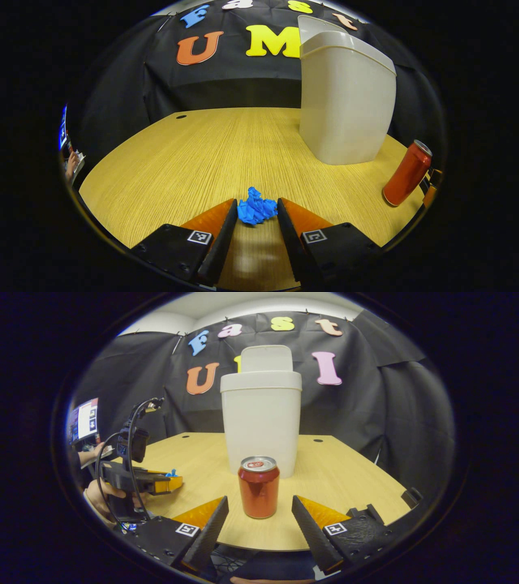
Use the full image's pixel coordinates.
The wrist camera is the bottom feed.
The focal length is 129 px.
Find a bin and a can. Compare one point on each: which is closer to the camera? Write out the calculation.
Bin: pixel (261, 426), depth ≈ 29.3 cm
Can: pixel (259, 486), depth ≈ 16.5 cm
Comparison: 16.5 < 29.3
Closer to the camera: can
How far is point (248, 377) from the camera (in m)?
0.257
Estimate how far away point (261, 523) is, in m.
0.180
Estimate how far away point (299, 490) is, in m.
0.272
